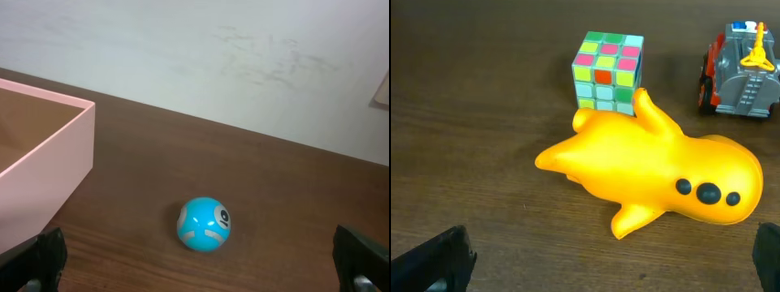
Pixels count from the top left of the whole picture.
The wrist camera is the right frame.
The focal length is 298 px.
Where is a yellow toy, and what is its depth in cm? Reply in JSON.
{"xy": [656, 173], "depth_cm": 18.7}
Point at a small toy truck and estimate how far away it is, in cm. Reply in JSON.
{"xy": [742, 70], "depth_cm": 22.7}
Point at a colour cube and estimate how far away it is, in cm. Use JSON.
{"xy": [608, 68], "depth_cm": 25.1}
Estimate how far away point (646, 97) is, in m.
0.187
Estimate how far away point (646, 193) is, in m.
0.195
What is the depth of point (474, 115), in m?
0.296
